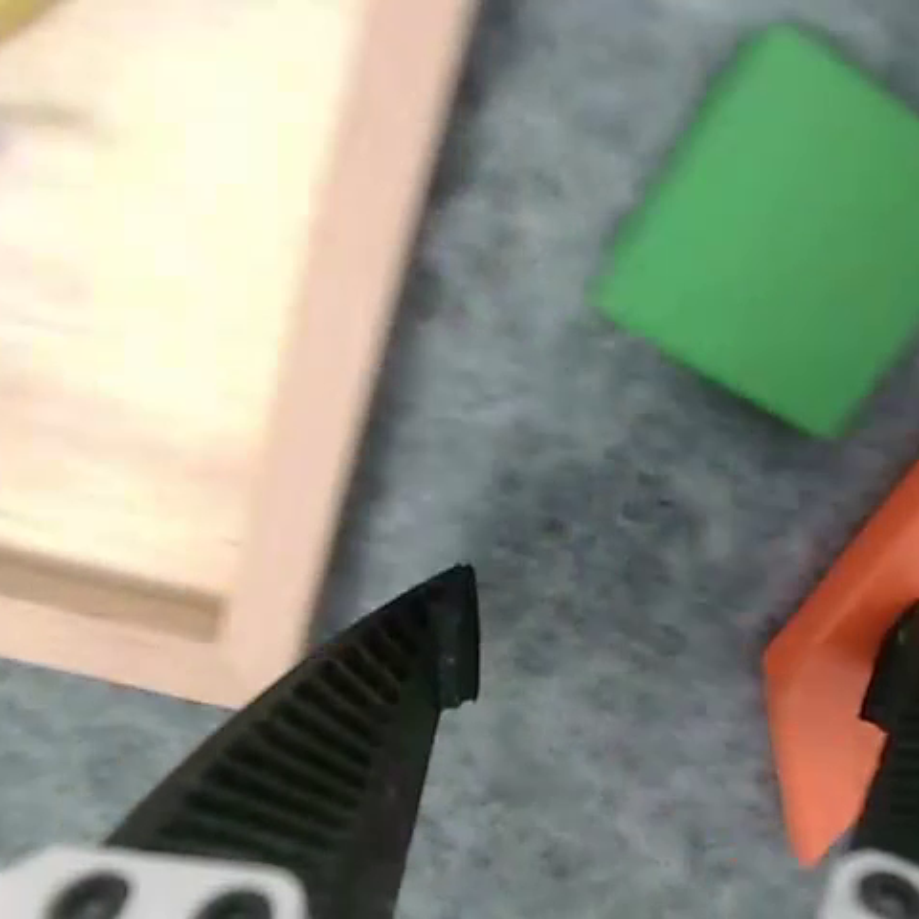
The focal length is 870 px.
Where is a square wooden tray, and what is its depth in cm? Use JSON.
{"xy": [171, 190], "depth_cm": 10.5}
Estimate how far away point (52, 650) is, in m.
0.119
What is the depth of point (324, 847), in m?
0.081
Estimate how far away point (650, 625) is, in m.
0.130
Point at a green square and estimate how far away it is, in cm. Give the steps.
Location: (805, 228)
Edge pixels: (677, 152), (917, 329)
Apparent size = √((917 - 677)² + (329 - 152)²) = 298 px
Real size ≈ 3.7 cm
Distance from the camera = focal length × real size / apparent size = 870 × 3.7 / 298 = 10.8 cm
